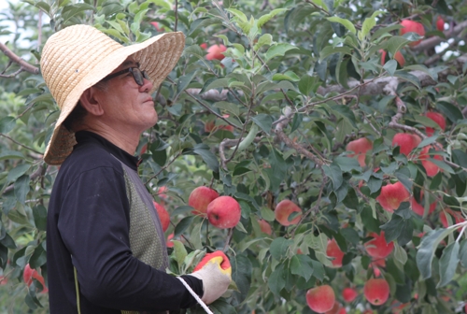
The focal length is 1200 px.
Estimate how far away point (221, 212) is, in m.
3.531
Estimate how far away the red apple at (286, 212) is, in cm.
468.0
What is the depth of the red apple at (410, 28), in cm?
510.5
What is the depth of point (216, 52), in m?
5.871
